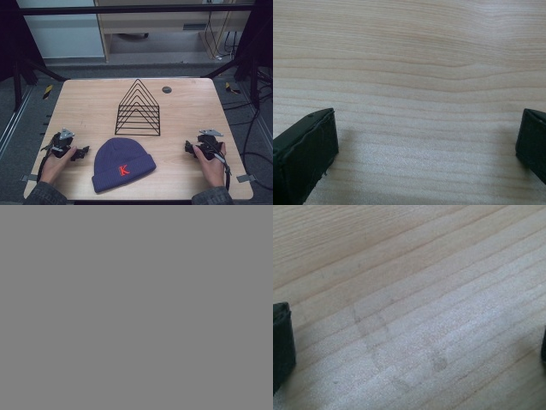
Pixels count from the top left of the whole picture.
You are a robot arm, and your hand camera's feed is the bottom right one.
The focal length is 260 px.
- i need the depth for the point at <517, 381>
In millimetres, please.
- The range from the camera to the point at <517, 381> is 97 mm.
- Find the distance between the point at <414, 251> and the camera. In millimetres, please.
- From the viewpoint of this photo, the point at <414, 251> is 119 mm away.
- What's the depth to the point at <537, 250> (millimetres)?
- The distance between the lens and the point at <537, 250> is 123 mm.
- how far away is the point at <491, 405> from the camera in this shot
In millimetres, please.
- The point at <491, 405> sits 93 mm from the camera.
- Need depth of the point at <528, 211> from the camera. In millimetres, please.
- The distance from the camera to the point at <528, 211> is 133 mm.
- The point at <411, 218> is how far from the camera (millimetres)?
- In camera coordinates, the point at <411, 218> has a depth of 127 mm.
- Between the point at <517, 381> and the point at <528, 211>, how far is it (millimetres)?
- The distance separating the point at <528, 211> and the point at <517, 381> is roughly 87 mm.
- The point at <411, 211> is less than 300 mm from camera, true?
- yes
